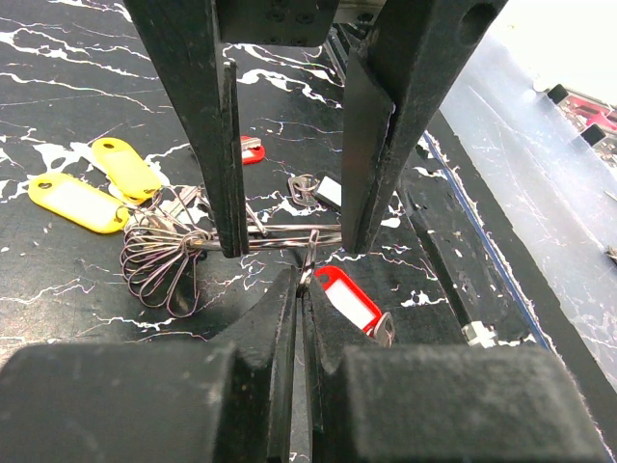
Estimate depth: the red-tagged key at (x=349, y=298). It's roughly 8.4 inches from the lens.
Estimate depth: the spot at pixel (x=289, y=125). It's roughly 11.9 inches from the lens.
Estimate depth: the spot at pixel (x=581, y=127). It's roughly 26.9 inches from the lens.
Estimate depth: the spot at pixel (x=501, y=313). It's roughly 11.5 inches from the lens.
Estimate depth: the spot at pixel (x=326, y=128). It's roughly 12.8 inches from the lens.
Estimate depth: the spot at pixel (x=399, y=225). It's roughly 11.5 inches from the lens.
